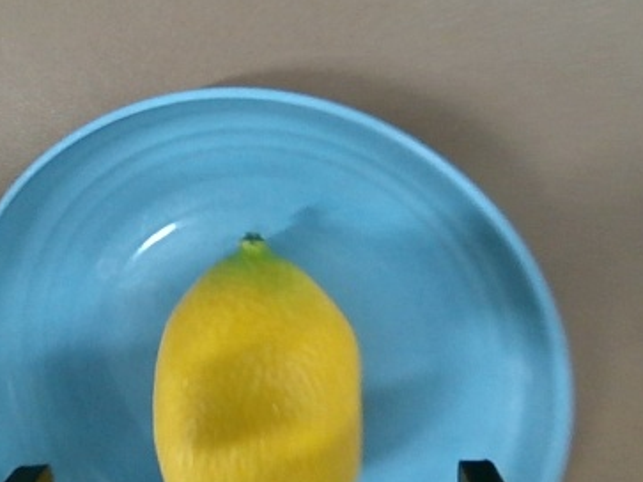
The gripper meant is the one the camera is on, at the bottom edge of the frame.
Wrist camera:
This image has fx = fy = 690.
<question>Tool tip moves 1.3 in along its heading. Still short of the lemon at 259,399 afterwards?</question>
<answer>no</answer>
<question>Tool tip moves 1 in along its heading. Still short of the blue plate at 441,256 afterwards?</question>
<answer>yes</answer>
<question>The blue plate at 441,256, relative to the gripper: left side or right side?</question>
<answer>Right for the blue plate at 441,256.</answer>
